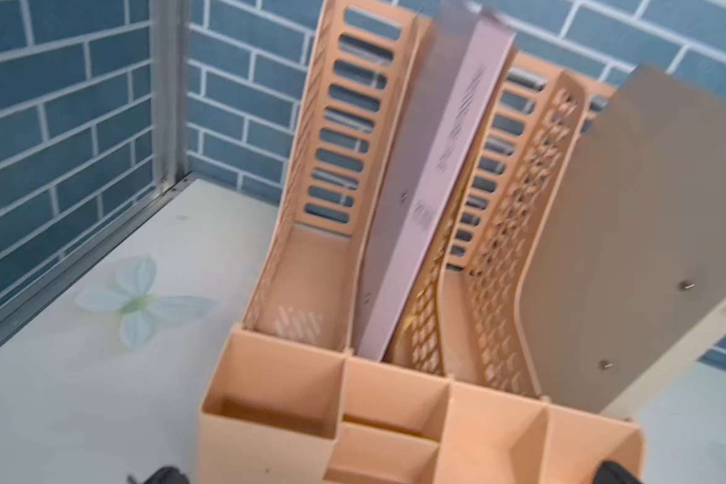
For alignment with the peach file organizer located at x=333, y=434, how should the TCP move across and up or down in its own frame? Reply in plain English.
Aligning the claw with the peach file organizer located at x=333, y=434 in gripper coordinates takes 3.8 centimeters to the left and 14.7 centimeters down.
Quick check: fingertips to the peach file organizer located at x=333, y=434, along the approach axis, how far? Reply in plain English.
Ignoring sideways offset, the peach file organizer located at x=333, y=434 is ahead of the fingertips along the tool axis by 11.9 centimeters.
